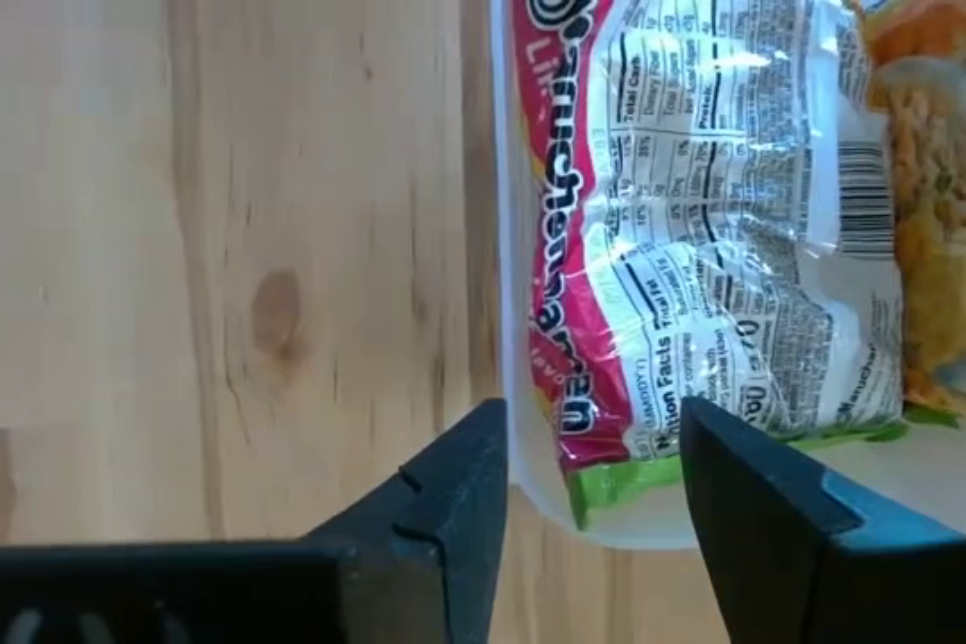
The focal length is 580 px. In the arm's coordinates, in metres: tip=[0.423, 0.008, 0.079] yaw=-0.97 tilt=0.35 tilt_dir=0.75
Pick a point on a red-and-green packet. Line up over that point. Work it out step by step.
Red-and-green packet: at (716, 269)
Going straight down, the gripper lands at: (603, 414)
Offset right in the picture ≈ 0.027 m
Offset up in the picture ≈ 0.030 m
Picture right, in the arm's axes = (cos(yaw), sin(yaw)) = (cos(-0.97), sin(-0.97)) = (0.565, -0.825)
Picture up, in the arm's axes = (-sin(yaw), cos(yaw)) = (0.825, 0.565)
Move = offset right × picture right + offset up × picture up = 0.027 × (0.565, -0.825) + 0.030 × (0.825, 0.565) = (0.040, -0.005) m
New position = tip + move = (0.423, 0.008) + (0.040, -0.005) = (0.463, 0.003) m
Length of the move = √(0.040² + (-0.005)²) = 0.040 m
Already lined up (within 0.02 m)? 0.040 ≥ 0.02, so no
